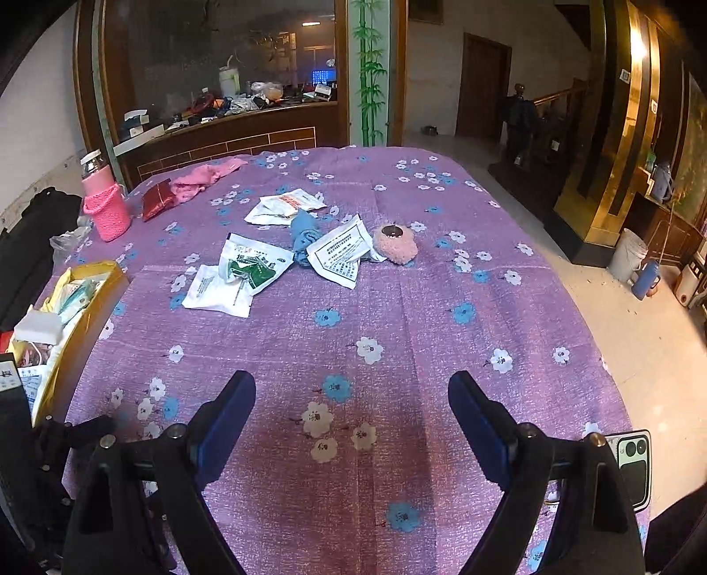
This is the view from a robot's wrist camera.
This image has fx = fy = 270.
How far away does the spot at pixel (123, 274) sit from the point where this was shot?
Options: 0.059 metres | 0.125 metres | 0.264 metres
0.264 metres
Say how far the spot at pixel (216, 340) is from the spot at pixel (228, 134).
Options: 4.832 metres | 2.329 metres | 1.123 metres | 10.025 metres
1.123 metres
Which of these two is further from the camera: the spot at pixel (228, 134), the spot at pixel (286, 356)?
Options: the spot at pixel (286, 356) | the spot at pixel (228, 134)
the spot at pixel (228, 134)
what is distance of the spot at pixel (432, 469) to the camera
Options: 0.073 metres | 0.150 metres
0.150 metres
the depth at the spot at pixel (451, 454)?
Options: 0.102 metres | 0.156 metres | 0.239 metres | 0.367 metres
0.156 metres
